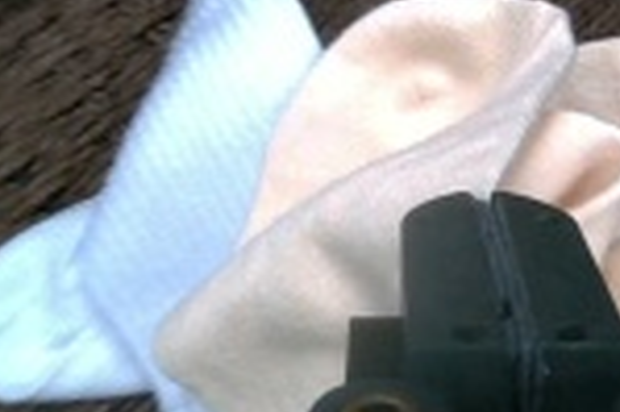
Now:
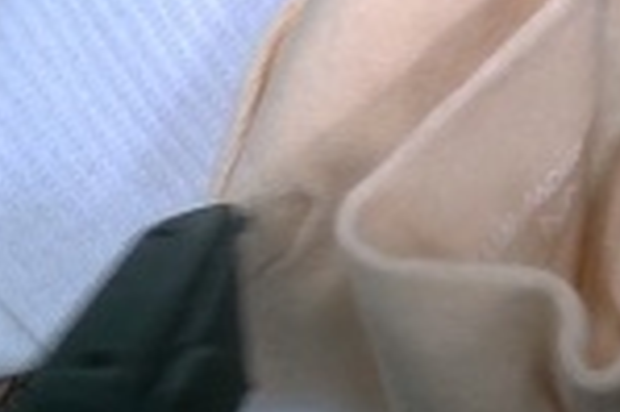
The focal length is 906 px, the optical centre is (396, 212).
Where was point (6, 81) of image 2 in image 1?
[147, 185]
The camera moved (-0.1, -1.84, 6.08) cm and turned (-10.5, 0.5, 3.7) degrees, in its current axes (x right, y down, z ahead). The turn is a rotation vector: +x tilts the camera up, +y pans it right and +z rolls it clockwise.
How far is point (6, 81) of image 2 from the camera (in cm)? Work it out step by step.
In image 1: (147, 185)
Lens distortion: small
Corrected for the turn = (147, 185) rotated by (10.5, -0.5, -3.7) degrees = (126, 33)
Parallax in x = 126 - 6 = 120 px
Pixels from centre = 126 - 396 = -270 px
Depth = (focal length * move right - pixels from centre * move ahead) / parallax = (906 * (-0.1) - (-270) * 6.08) / 120 = (-90.6 - (-1641.6)) / 120 = 1551 / 120 = 12.9 cm
